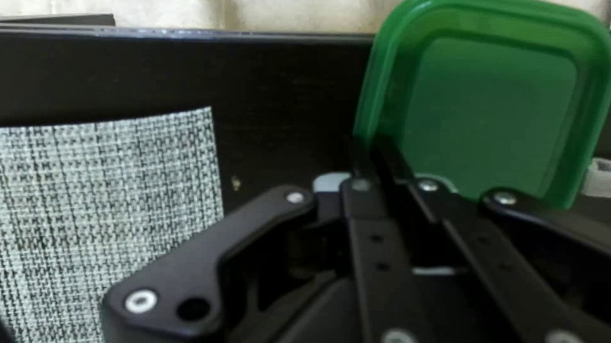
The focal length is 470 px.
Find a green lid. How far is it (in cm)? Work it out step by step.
Position in the image: (493, 71)
Edge pixels: (367, 67), (602, 122)
Span in pixels = √((602 - 367)² + (122 - 67)²) = 241 px
True span ≈ 8.7 cm
Distance = focal length · true span / span in pixels = 470 · 8.7 / 241 = 17.0 cm
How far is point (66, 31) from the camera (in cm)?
15.5
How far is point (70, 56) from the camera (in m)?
0.155
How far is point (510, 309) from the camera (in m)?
0.075
